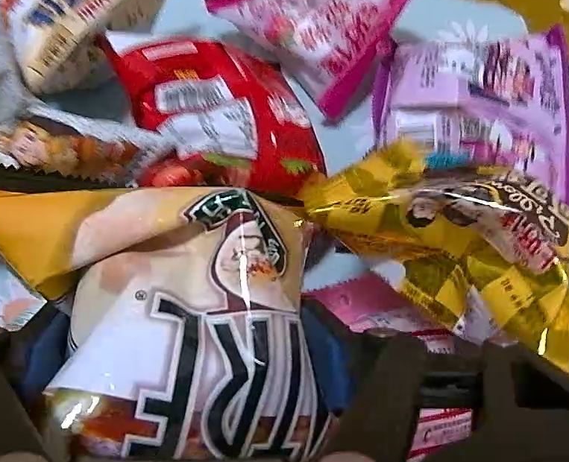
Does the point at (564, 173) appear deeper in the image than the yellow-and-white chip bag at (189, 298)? Yes
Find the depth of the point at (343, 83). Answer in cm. 28.9cm
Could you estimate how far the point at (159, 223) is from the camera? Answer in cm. 11.8cm
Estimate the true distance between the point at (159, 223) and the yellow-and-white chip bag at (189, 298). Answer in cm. 2.0cm
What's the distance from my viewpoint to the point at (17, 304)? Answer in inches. 10.1in
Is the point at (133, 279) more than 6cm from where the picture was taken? Yes
